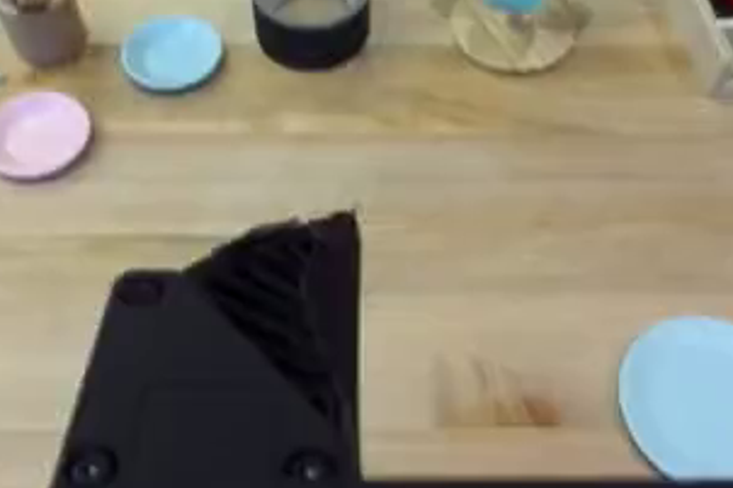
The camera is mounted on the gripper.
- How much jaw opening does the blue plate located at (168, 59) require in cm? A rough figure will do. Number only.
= 8
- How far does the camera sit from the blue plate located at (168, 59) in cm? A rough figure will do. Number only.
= 71
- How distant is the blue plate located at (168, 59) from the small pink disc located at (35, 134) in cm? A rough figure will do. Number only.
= 12
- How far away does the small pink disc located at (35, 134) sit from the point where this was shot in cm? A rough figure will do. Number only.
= 66
